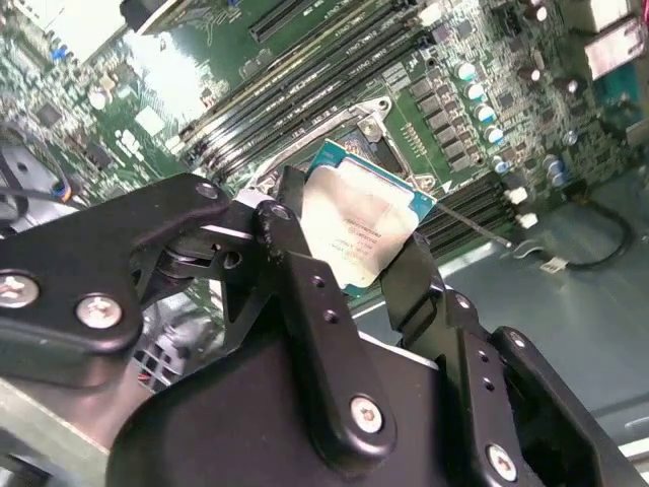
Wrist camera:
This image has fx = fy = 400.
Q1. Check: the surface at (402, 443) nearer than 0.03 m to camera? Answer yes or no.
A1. no

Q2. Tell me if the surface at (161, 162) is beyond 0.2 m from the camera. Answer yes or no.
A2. yes

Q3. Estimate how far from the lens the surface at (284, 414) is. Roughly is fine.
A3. 0.06 m

